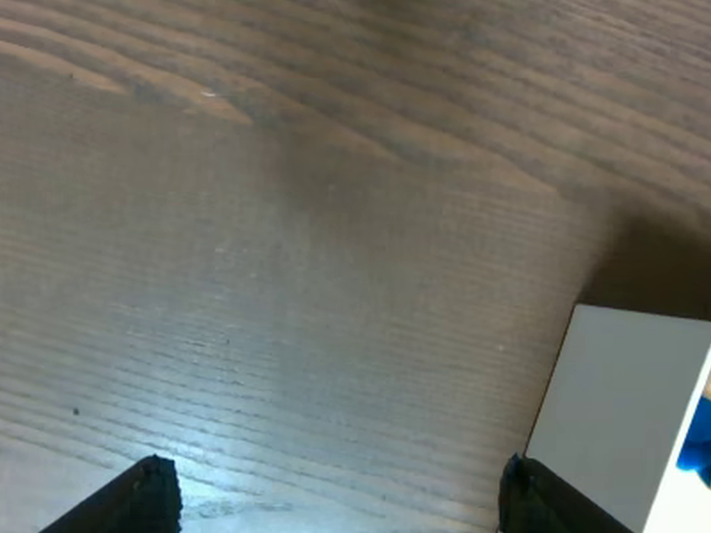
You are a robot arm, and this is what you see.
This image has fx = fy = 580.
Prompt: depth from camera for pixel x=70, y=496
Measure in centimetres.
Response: Roughly 27.1 centimetres.

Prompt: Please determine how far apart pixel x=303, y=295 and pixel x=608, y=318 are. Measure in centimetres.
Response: The distance is about 14.5 centimetres.

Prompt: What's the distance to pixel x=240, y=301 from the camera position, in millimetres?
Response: Roughly 282 millimetres from the viewpoint.

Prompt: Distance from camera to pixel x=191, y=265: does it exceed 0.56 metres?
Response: No.

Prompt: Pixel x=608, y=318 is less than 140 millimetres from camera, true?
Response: No.

